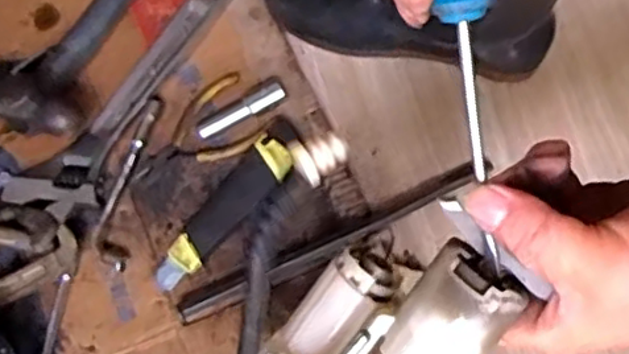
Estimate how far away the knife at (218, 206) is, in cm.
59.8
